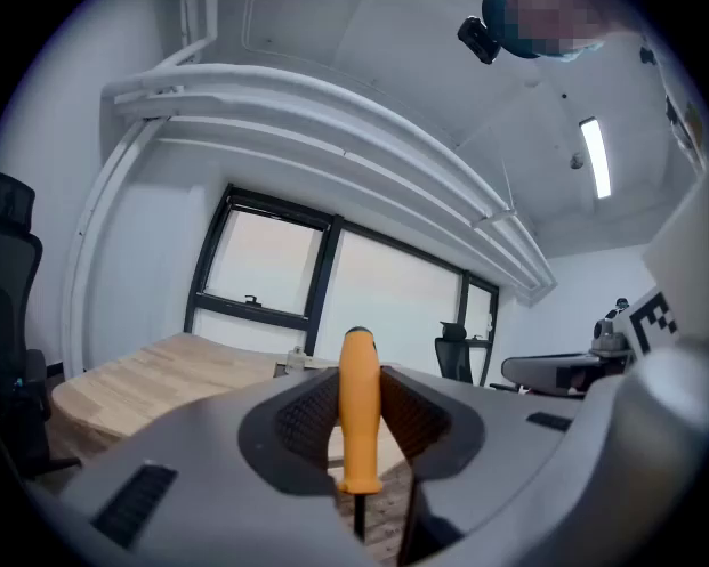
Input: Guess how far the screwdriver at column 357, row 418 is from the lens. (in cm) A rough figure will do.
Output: Close to 9 centimeters.
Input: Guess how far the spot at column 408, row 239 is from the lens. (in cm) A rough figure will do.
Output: Close to 144 centimeters.
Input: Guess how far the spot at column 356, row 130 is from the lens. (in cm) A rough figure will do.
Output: Close to 75 centimeters.
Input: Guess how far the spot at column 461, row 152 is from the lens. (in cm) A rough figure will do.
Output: Close to 142 centimeters.
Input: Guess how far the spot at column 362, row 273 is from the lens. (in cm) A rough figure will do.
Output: Close to 141 centimeters.
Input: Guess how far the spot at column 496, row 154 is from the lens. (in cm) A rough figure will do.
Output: Close to 128 centimeters.
